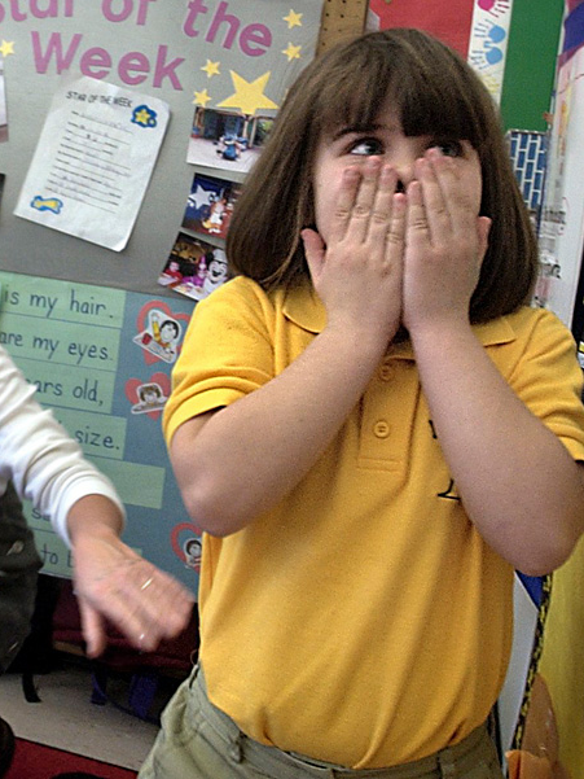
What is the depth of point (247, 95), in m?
2.449
